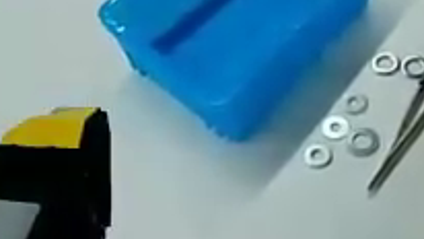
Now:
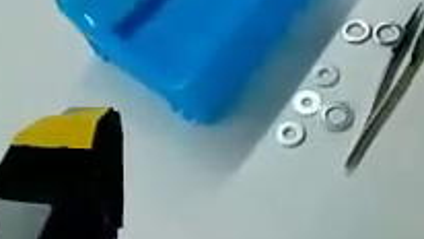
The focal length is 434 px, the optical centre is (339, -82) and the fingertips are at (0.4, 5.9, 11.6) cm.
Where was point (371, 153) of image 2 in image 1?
[394, 177]
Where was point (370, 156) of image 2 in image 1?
[393, 180]
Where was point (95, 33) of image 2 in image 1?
[134, 48]
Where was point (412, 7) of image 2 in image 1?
out of view
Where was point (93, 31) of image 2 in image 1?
[133, 46]
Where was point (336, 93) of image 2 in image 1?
[363, 120]
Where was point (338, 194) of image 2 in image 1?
[360, 214]
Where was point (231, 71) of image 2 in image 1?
[265, 93]
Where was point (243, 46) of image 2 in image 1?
[276, 70]
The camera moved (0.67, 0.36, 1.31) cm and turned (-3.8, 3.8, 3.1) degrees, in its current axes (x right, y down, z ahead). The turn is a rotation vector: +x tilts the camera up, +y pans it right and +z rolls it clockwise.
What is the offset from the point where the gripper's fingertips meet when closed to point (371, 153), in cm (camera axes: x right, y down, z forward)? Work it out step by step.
In image 1: (394, 177)
Lens distortion: too large to triangulate
Depth ~ 20.2 cm
Right of the camera ~ 1.7 cm
Down from the camera ~ 12.2 cm
Offset = (right, down, depth) - fingertips = (1.7, 12.2, 20.2) - (0.4, 5.9, 11.6) = (1.3, 6.3, 8.6) cm
Between the fingers? no
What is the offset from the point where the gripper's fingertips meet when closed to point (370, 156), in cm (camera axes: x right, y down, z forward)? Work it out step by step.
In image 1: (393, 180)
Lens distortion: too large to triangulate
Depth ~ 20.1 cm
Right of the camera ~ 1.6 cm
Down from the camera ~ 12.3 cm
Offset = (right, down, depth) - fingertips = (1.6, 12.3, 20.1) - (0.4, 5.9, 11.6) = (1.2, 6.4, 8.5) cm
Between the fingers? no
